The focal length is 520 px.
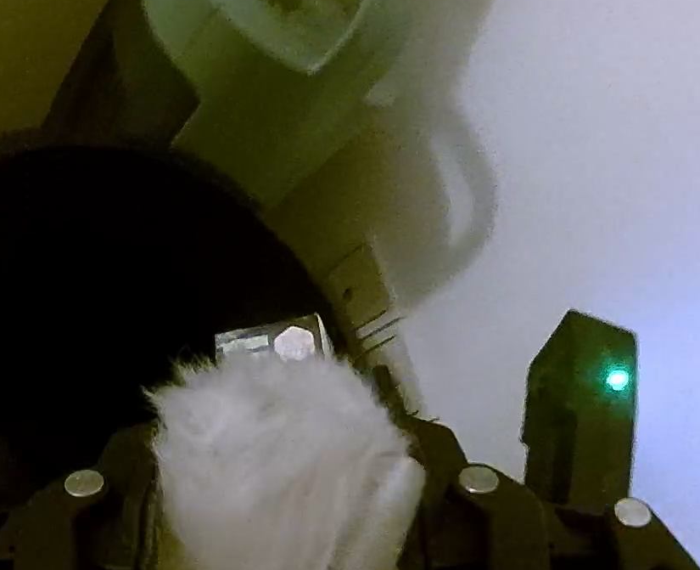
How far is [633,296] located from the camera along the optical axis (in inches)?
12.85

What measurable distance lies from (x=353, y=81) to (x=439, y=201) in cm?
18.3

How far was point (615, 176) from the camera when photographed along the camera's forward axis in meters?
0.339

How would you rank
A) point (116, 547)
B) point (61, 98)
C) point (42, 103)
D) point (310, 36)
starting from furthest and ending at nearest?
point (42, 103)
point (61, 98)
point (310, 36)
point (116, 547)

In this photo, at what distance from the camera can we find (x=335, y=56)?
25.4 cm

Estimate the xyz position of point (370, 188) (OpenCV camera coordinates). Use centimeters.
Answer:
(2.0, -9.0, 48.5)

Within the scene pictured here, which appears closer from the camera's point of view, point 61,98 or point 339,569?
point 339,569

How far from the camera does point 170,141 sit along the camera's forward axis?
0.286 m

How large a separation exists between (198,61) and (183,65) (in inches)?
0.41

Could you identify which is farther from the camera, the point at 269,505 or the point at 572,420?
the point at 572,420

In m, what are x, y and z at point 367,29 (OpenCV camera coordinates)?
(0.012, -0.131, 0.248)

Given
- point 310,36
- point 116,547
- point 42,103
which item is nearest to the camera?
point 116,547

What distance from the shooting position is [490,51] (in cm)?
41.0

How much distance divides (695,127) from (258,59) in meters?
0.296

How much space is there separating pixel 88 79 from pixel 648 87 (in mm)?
414

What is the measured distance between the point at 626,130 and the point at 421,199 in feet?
0.614

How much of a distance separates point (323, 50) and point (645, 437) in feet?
1.052

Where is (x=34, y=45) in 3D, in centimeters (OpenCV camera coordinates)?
(-28.6, -22.0, 38.0)

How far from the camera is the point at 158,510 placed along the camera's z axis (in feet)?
0.267

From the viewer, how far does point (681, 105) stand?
30.4 cm

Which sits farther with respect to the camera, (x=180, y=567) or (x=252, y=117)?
(x=252, y=117)

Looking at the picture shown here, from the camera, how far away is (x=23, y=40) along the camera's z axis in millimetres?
369

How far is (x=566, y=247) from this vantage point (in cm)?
36.3
